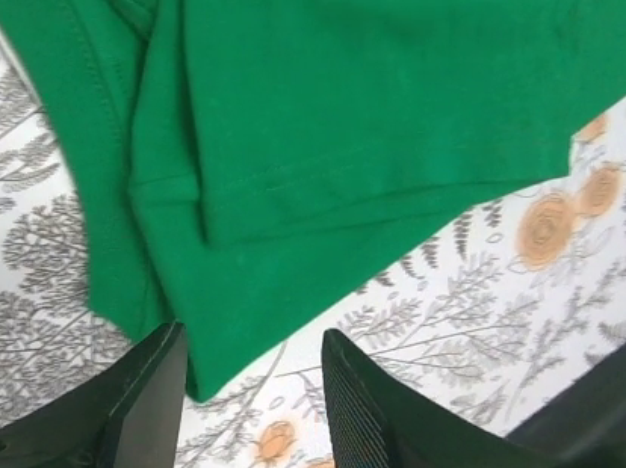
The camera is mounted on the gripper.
The green cloth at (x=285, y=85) is on the left or the right of the end effector?
Right

How far does the hand have to reach forward to get level with the green cloth? No need to be exact.
9 cm

